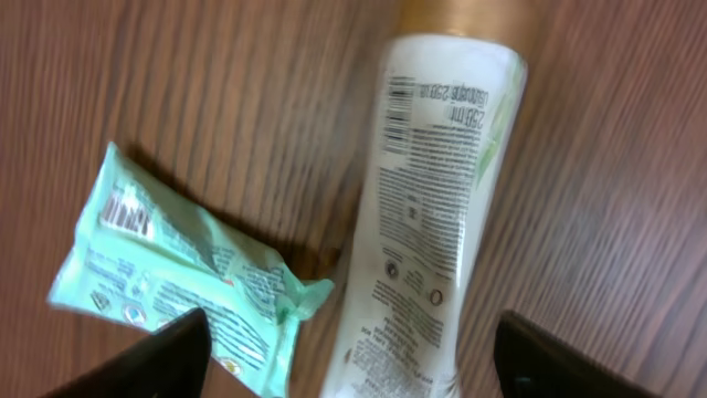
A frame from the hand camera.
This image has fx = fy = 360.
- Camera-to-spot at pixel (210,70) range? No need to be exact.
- 172 mm
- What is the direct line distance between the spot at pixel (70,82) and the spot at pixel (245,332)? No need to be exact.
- 156 mm
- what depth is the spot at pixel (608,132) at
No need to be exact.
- 153 mm
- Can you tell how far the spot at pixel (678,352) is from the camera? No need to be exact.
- 164 mm
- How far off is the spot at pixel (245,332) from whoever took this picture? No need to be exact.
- 169 mm
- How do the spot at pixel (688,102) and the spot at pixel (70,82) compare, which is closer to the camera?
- The spot at pixel (688,102)
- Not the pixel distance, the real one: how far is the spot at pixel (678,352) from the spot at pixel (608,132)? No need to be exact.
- 108 mm
